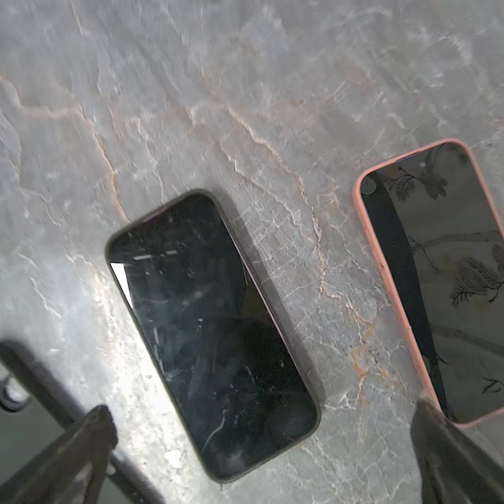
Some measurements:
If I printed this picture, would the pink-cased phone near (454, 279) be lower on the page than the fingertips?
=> no
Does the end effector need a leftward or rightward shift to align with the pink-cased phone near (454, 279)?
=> right
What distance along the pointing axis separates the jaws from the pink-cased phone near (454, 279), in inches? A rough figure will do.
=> 3in
